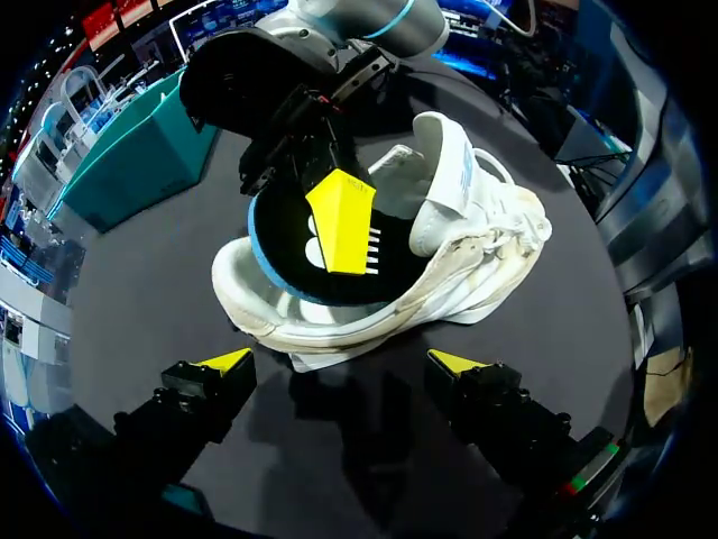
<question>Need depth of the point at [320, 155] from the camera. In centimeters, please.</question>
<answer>9.7 centimeters</answer>
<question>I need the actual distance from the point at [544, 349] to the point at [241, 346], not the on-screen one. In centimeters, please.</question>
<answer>29.7 centimeters</answer>
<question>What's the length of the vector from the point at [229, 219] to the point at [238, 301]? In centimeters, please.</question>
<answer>20.0 centimeters</answer>
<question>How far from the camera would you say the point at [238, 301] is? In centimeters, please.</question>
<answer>9.4 centimeters</answer>
